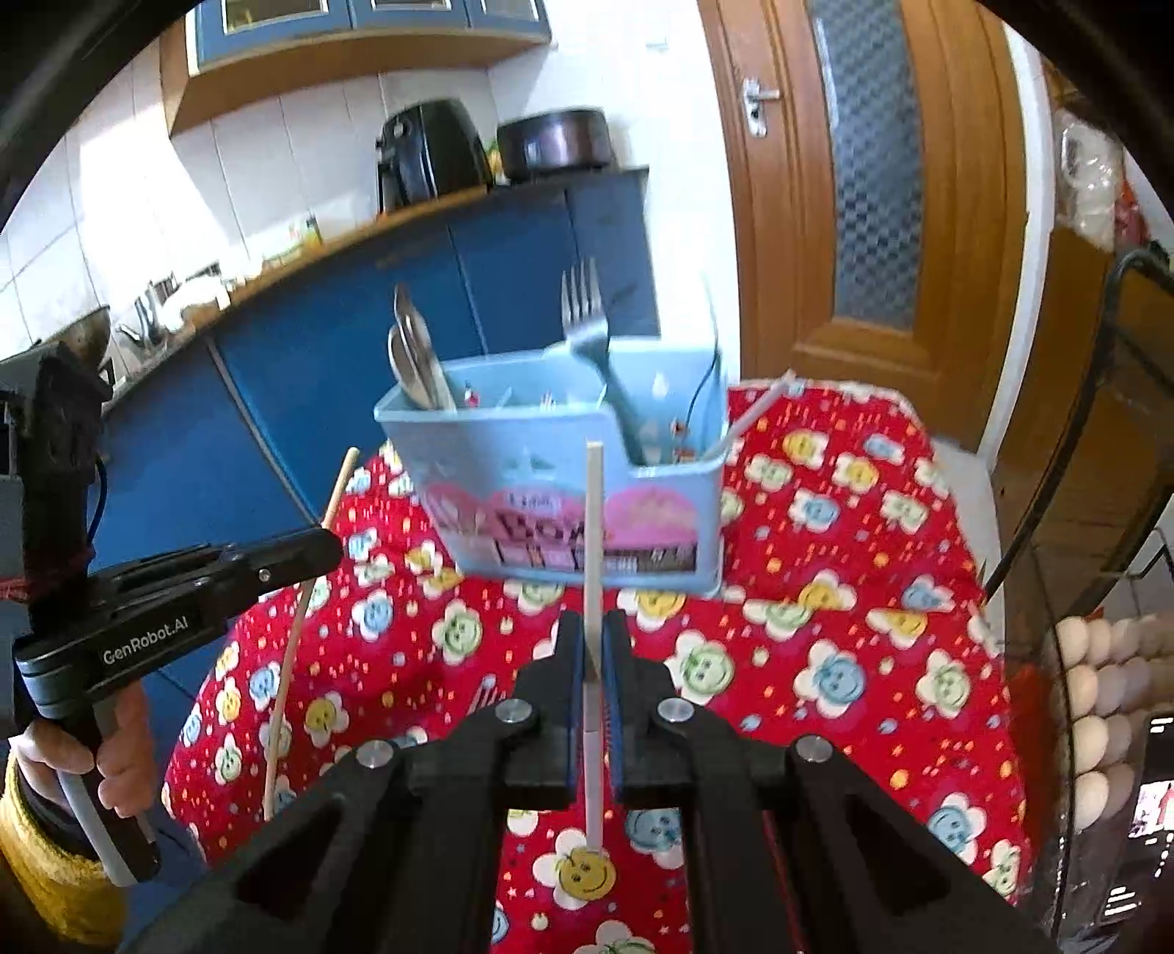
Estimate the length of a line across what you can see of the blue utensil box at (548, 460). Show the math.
Real size ≈ 14.3 cm
Opposite edges: (544, 582), (552, 348)
Size in pixels = √((552 − 544)² + (582 − 348)²) = 234 px
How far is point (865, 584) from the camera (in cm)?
24.7
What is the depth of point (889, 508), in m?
0.281
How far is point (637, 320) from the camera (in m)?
1.332
